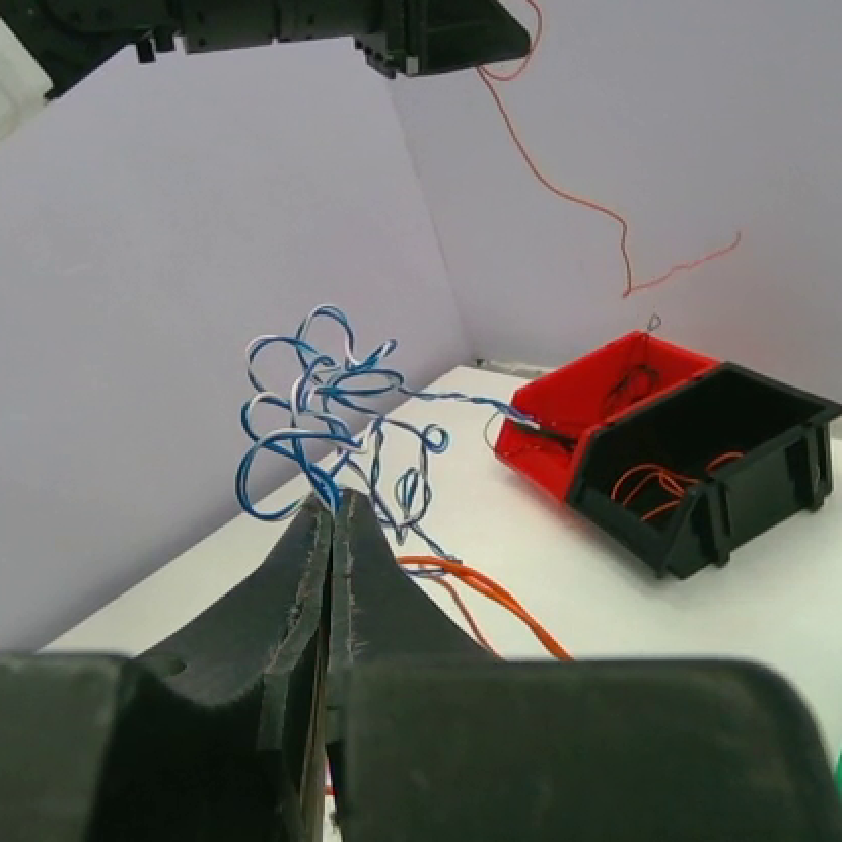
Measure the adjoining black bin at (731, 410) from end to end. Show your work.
Real size ≈ 18.3 cm
Endpoints: (606, 530), (823, 399)
Size in pixels = √((823 - 606)² + (530 - 399)²) = 253 px
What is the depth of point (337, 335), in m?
0.946
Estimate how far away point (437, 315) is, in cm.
103.2
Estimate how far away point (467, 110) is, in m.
0.854
